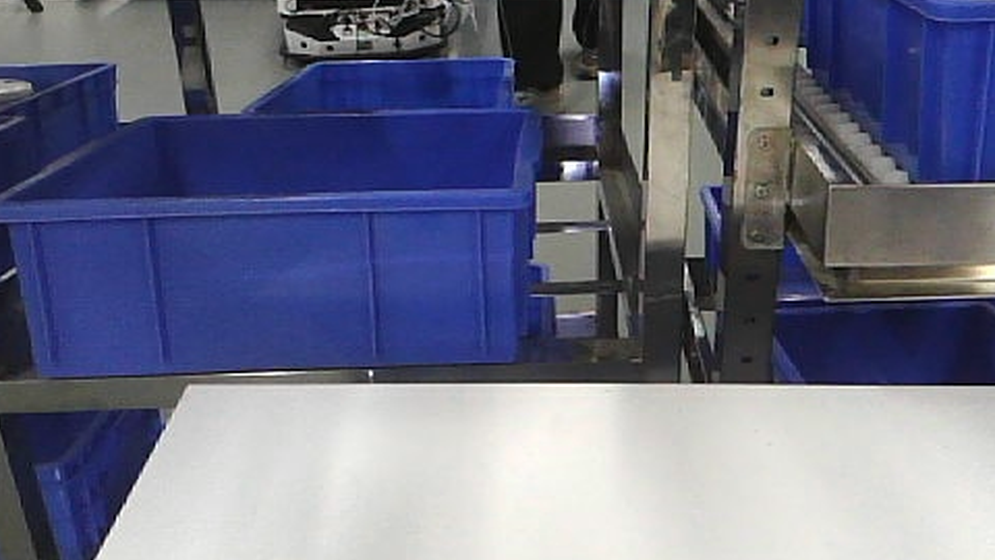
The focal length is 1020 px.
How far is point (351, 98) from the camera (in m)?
1.648
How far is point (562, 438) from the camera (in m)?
0.806
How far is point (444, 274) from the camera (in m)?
0.936
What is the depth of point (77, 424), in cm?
149.9
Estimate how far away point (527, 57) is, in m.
2.993
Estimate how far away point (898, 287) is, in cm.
86.0
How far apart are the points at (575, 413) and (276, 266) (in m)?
0.309
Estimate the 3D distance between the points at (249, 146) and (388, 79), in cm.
42.1
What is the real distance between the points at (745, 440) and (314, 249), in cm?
41.5
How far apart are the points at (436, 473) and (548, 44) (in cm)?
232.8
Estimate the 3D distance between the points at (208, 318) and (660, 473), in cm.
45.5
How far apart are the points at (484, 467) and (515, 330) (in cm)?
19.4
